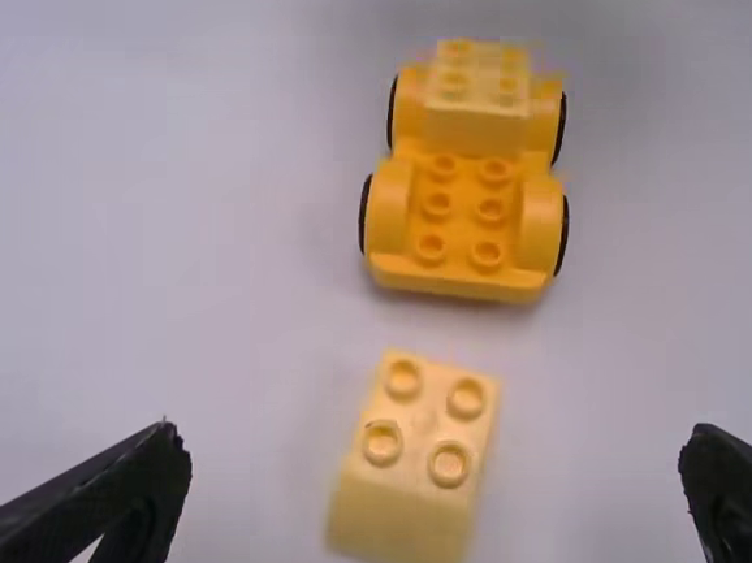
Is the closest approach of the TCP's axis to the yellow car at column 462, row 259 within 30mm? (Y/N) Y.
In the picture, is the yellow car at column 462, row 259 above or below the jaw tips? In the picture, the yellow car at column 462, row 259 is above the jaw tips.
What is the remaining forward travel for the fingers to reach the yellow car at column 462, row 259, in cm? Roughly 6.1cm ahead of the tips.
